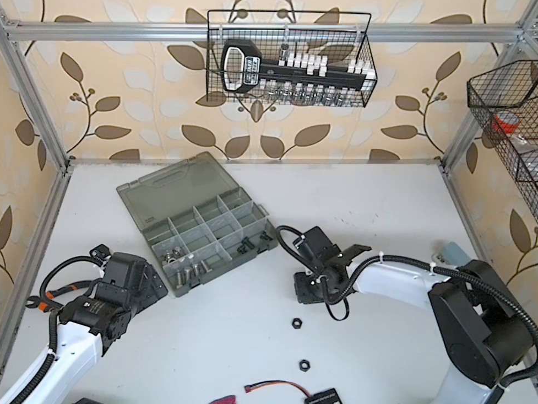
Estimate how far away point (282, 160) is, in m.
1.262
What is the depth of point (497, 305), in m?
0.521
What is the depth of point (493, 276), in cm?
51.5
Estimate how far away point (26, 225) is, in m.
1.082
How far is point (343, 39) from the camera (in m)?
0.925
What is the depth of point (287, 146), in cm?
123.0
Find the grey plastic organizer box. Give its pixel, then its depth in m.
(196, 221), 1.082 m
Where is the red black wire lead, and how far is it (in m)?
(247, 387), 0.824 m
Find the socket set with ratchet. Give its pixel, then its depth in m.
(285, 78), 0.850 m
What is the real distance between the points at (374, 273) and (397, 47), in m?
0.621
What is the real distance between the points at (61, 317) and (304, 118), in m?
0.829
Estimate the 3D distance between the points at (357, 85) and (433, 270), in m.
0.461
